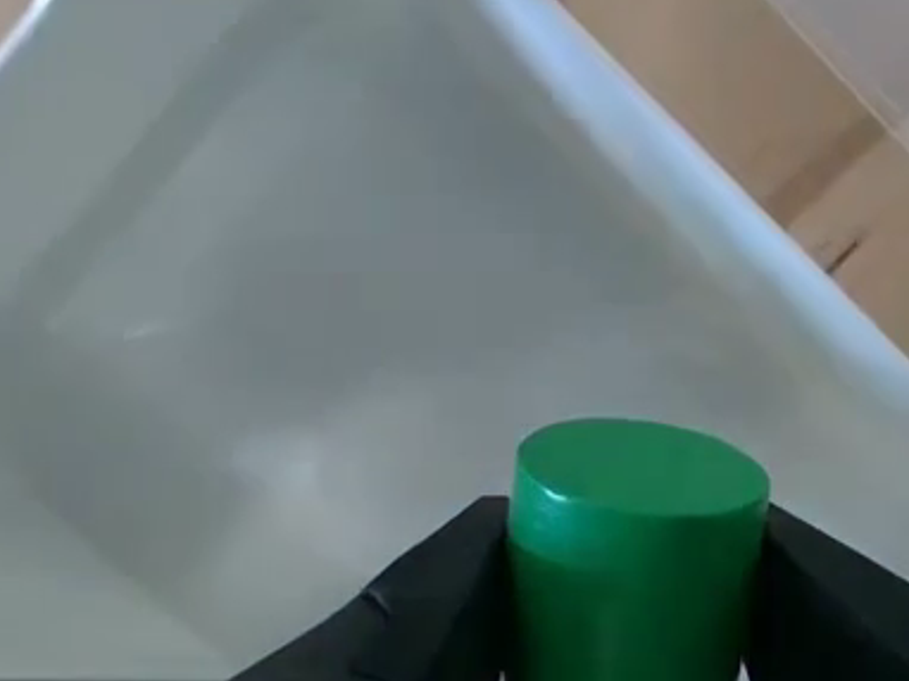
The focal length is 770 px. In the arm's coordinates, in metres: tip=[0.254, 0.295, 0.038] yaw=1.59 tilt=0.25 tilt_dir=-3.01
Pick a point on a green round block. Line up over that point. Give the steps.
Green round block: at (641, 565)
Going straight down, the gripper lands at: (628, 537)
Offset right in the picture ≈ -0.001 m
Offset up in the picture ≈ 0.005 m (measured parallel to the ground, though from here the point appears below the landing spot)
Picture right, in the arm's axes = (cos(yaw), sin(yaw)) = (cos(1.59), sin(1.59)) = (-0.019, 1.000)
Picture up, in the arm's axes = (-sin(yaw), cos(yaw)) = (-1.000, -0.019)
Move = offset right · picture right + offset up · picture up = -0.001 · (-0.019, 1.000) + 0.005 · (-1.000, -0.019) = (-0.005, -0.001) m
Goal = tip + move = (0.254, 0.295) + (-0.005, -0.001) = (0.249, 0.294) m
Distance to move = √((-0.005)² + (-0.001)²) = 0.005 m
Lined up before moving (within 0.02 m)? 0.005 < 0.02, so yes
